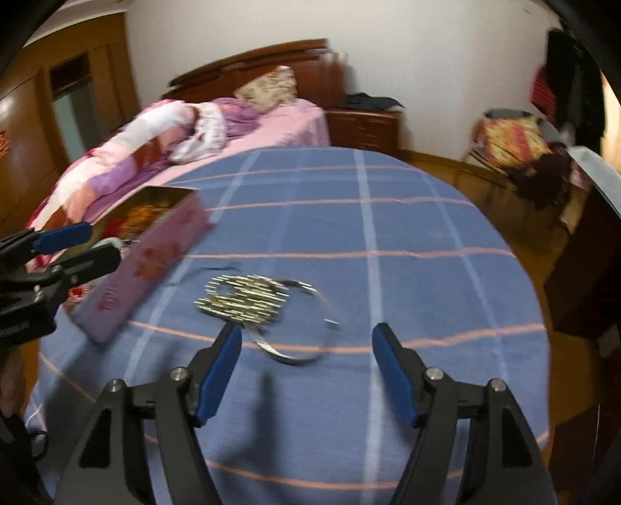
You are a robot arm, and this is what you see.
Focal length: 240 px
What's the camera depth reading for the surface at (x=311, y=452)?
A) 15 centimeters
B) 10 centimeters
B) 10 centimeters
Please identify which of the surface at (x=193, y=129) and the surface at (x=450, y=438) is nearest the camera.
A) the surface at (x=193, y=129)
B) the surface at (x=450, y=438)
B) the surface at (x=450, y=438)
Which is nearer in depth, the surface at (x=483, y=142) or the surface at (x=500, y=204)?
A) the surface at (x=500, y=204)
B) the surface at (x=483, y=142)
B) the surface at (x=483, y=142)
What is the direct line distance between the surface at (x=196, y=258) and the surface at (x=457, y=363)?
A) 25 centimeters
B) 36 centimeters
A) 25 centimeters
What is the distance between the camera and the surface at (x=457, y=363)?
A) 12 centimeters
B) 6 centimeters
C) 3 centimeters
D) 2 centimeters
A) 12 centimeters
Tell me how far into the scene the surface at (x=196, y=258) sits, measured from the camera.
A) 23 centimeters
B) 40 centimeters
A) 23 centimeters
how far between the surface at (x=193, y=129) and the surface at (x=450, y=438)
A) 269 centimeters
B) 132 centimeters
B) 132 centimeters
